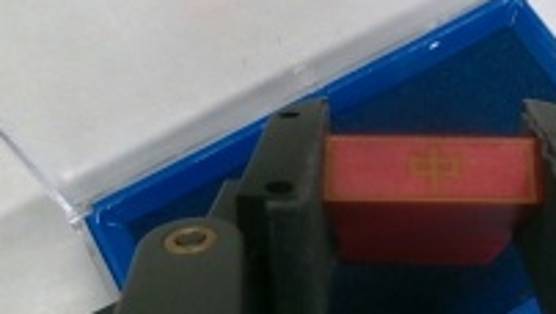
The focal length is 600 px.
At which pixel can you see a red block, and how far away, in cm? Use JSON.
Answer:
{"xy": [428, 199], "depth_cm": 9.4}

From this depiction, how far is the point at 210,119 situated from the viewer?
0.18 metres

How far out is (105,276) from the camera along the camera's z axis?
0.542ft

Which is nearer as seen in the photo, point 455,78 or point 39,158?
point 455,78

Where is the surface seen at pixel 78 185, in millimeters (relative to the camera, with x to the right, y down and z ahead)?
(-54, 9, 177)

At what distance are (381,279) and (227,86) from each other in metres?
0.08

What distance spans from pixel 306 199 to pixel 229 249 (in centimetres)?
1.3

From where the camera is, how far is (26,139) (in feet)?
0.61

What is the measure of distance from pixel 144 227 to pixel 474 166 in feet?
0.29

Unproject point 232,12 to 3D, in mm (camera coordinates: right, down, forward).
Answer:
(-13, -45, 196)

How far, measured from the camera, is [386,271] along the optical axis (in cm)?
14.1

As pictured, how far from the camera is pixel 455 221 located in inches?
3.92

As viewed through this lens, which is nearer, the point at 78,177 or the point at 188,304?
the point at 188,304

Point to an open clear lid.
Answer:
[141,1]

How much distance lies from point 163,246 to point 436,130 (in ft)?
0.32

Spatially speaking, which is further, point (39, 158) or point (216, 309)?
point (39, 158)

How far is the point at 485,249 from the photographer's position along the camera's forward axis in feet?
0.36

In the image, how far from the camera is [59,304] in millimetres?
164

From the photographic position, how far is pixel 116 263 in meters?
0.15
